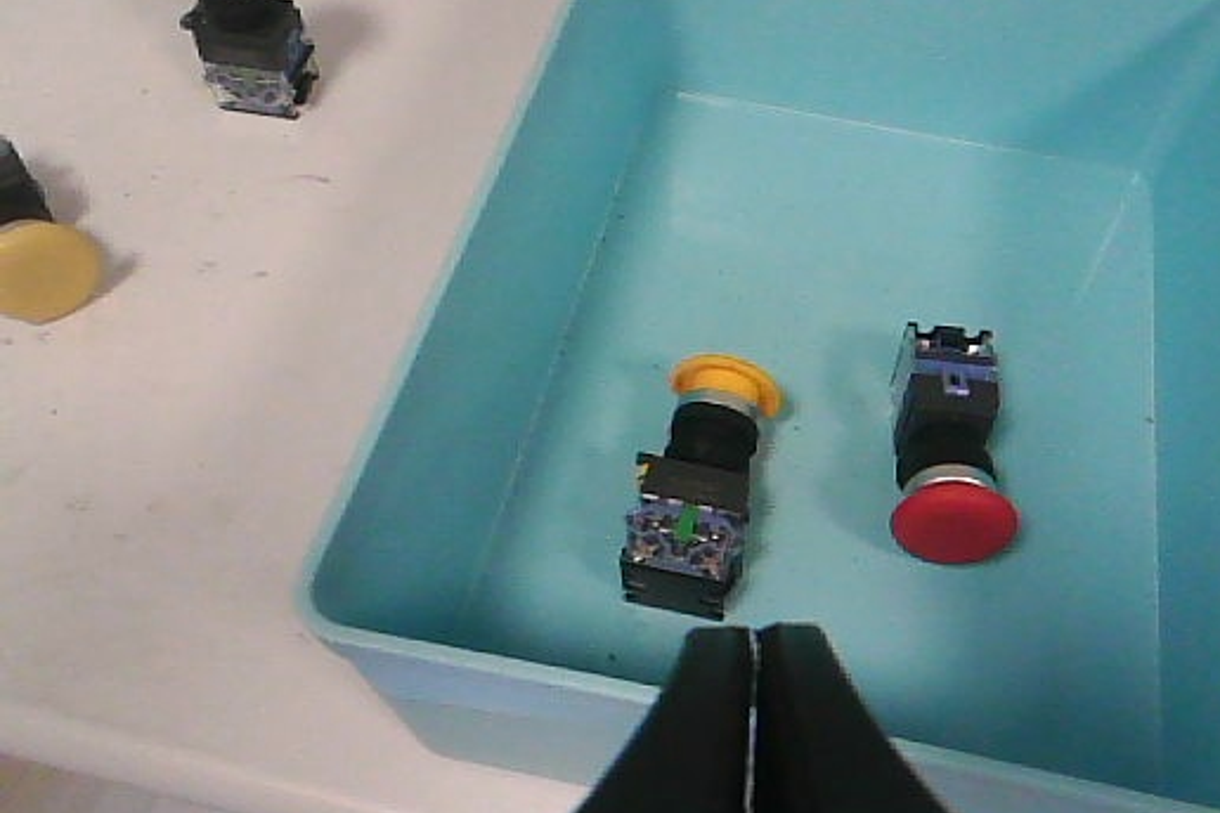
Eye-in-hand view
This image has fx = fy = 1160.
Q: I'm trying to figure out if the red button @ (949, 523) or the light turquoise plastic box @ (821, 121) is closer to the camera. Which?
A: the red button
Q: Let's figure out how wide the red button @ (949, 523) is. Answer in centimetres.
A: 3.8 cm
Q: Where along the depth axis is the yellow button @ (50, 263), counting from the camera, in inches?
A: 15.9 in
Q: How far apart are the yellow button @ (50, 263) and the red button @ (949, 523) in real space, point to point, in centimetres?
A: 31.7 cm
